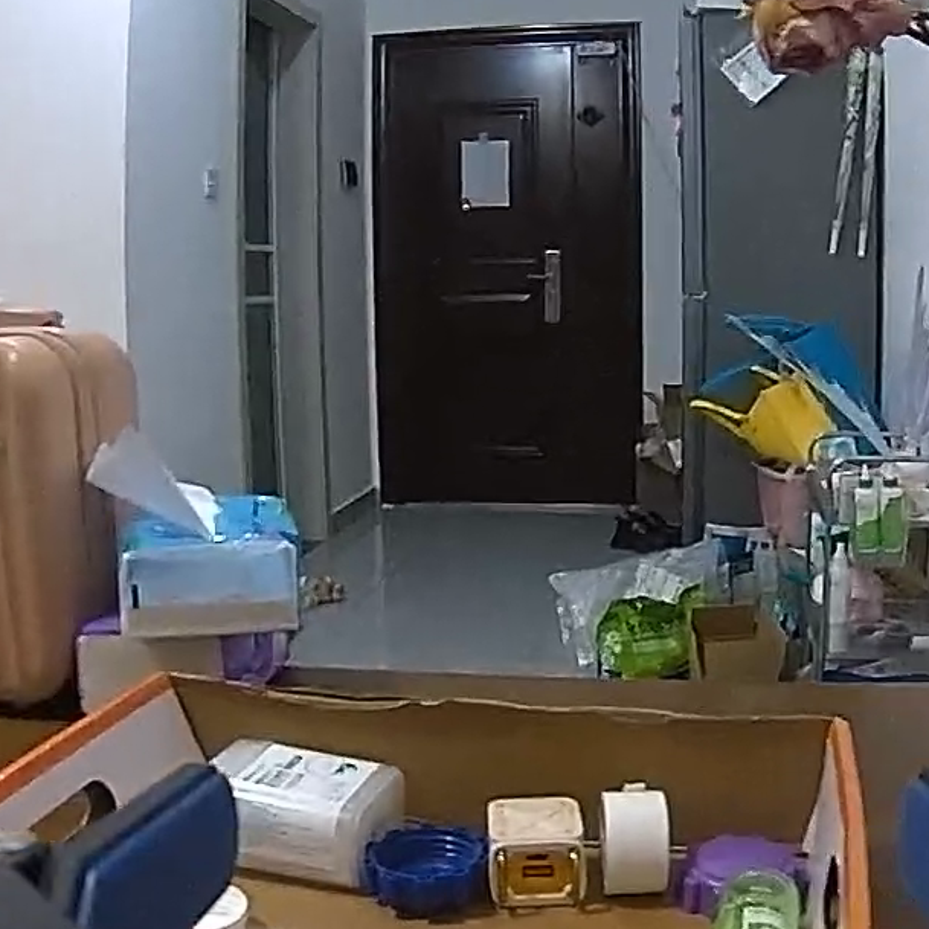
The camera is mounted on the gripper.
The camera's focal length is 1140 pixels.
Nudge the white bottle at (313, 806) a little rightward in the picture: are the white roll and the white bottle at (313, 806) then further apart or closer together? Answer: Closer together
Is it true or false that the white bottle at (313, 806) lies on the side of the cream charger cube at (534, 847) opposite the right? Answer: True
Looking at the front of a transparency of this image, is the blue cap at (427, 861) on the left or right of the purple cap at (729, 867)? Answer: Left
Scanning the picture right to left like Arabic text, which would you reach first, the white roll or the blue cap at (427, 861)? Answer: The white roll
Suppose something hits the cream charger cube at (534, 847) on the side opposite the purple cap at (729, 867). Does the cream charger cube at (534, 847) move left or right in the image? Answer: Right
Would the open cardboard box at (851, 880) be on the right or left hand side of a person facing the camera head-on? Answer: Left
